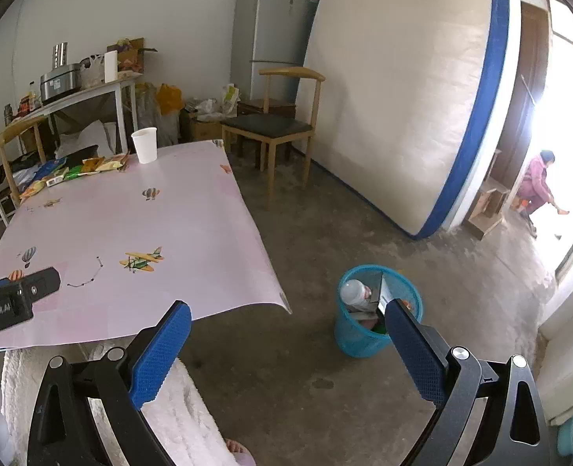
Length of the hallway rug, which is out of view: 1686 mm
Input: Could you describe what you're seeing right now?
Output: I see a table with a pale pink covering on the left, a wooden chair with a dark seat behind it, a blue bin on a grey floor, and a person in pink near a bright doorway on the right, with black and blue grippers in the foreground.
Input: Find the depth of the white paper cup located at 145,145. Give it in cm. Format: JSON
Output: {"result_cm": 51.0}
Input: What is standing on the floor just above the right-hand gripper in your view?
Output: It's a blue bin with some rubbish in it.
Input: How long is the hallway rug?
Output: The hallway rug is 1686 mm long.
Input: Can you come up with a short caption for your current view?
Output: Robot grippers in a cluttered dining area
